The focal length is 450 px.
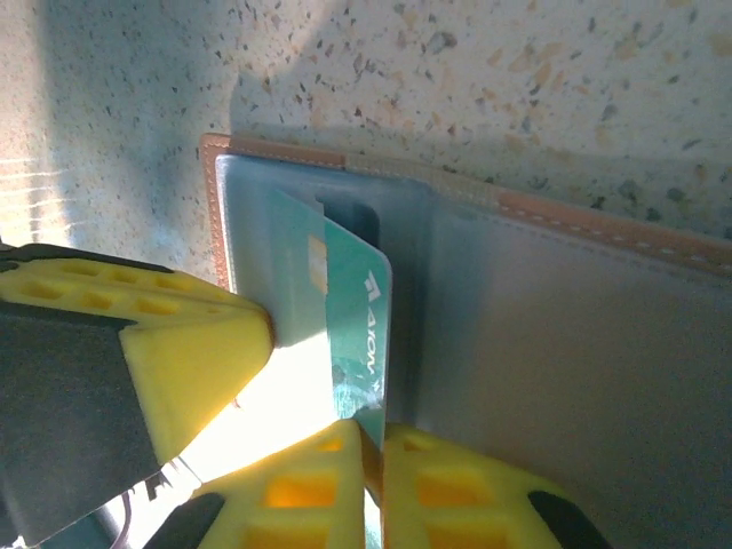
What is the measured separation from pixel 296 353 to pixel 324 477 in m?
0.056

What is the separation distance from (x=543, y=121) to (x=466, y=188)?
0.018 meters

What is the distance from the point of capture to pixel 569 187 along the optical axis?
0.073 meters

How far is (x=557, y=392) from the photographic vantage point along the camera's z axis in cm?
7.9

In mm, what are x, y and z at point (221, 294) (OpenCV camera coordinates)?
(-42, 4, 128)

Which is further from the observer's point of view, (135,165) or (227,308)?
(135,165)

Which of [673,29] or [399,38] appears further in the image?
[399,38]

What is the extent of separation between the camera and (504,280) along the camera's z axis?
79mm

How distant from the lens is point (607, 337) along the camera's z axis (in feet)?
0.237

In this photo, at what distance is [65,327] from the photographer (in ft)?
0.292

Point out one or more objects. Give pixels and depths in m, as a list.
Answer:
- holder (595,367): 0.074 m

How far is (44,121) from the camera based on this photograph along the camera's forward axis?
25.7 centimetres

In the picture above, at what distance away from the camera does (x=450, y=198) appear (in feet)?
0.277

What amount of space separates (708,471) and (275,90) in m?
0.118

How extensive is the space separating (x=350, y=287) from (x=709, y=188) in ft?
0.197

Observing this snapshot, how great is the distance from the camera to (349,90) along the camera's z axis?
0.098 m

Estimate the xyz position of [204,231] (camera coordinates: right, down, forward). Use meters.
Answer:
(-0.060, -0.017, 0.164)

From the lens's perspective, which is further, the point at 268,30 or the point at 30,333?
the point at 268,30
